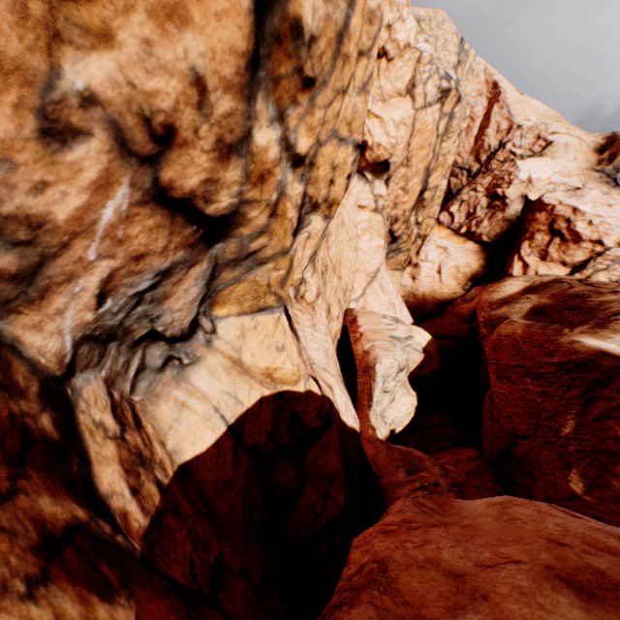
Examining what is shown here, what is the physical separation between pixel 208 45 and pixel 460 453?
22.6 m

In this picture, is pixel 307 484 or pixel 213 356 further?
pixel 307 484

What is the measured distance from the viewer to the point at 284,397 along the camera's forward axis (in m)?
10.7

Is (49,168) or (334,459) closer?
(49,168)

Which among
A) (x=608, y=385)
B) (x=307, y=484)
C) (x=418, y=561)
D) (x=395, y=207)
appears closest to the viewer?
(x=418, y=561)

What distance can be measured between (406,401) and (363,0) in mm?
17103

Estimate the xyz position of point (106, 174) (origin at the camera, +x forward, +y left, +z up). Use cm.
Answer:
(438, 288, 191)

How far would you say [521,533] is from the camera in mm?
5758

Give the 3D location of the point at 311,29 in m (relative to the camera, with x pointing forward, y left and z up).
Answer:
(5.51, -0.03, 4.98)

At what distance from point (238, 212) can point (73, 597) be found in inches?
259

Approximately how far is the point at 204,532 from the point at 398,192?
1069 inches

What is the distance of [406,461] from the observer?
40.5 ft

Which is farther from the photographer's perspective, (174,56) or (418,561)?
(418,561)

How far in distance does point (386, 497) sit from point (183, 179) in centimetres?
1241

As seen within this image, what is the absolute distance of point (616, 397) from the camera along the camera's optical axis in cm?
1191

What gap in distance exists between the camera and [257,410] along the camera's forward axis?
31.9ft

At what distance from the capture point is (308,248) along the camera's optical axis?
32.9 feet

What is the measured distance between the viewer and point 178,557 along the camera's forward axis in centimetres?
566

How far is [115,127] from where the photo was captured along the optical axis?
410cm

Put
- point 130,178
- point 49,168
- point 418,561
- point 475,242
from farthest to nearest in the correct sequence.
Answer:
1. point 475,242
2. point 418,561
3. point 130,178
4. point 49,168

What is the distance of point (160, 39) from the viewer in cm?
389

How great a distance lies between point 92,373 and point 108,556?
11.2ft

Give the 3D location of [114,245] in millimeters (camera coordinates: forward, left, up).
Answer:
(5168, 3254, 1074)
